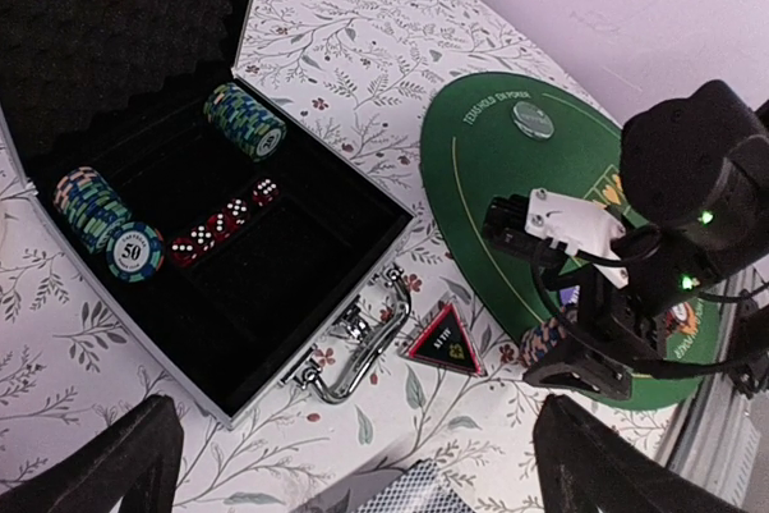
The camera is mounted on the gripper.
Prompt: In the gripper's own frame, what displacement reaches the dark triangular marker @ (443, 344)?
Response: right by 2.5 inches, down by 5.3 inches and forward by 6.6 inches

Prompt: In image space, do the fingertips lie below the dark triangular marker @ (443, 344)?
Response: yes

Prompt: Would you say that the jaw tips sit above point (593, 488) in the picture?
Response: yes

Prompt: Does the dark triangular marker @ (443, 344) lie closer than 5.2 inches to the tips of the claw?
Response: no

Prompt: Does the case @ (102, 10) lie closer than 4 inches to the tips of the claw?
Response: no

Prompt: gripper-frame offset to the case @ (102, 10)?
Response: left by 5.9 inches, up by 3.9 inches and forward by 6.9 inches

